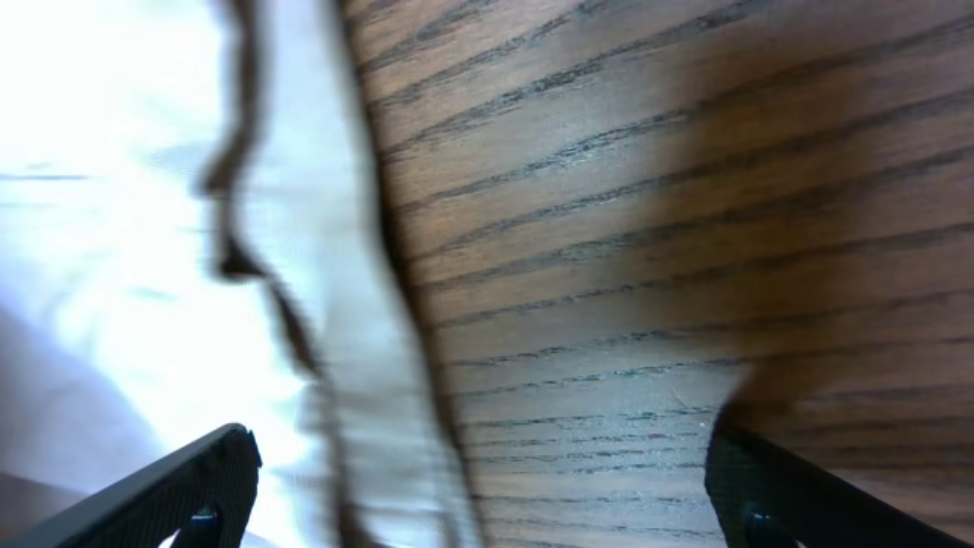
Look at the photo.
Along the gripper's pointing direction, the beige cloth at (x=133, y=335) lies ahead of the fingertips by 2.3 in.
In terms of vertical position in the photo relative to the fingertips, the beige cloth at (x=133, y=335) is further up.
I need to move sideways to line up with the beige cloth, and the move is 4.3 in left.
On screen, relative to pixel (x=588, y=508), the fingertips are higher.
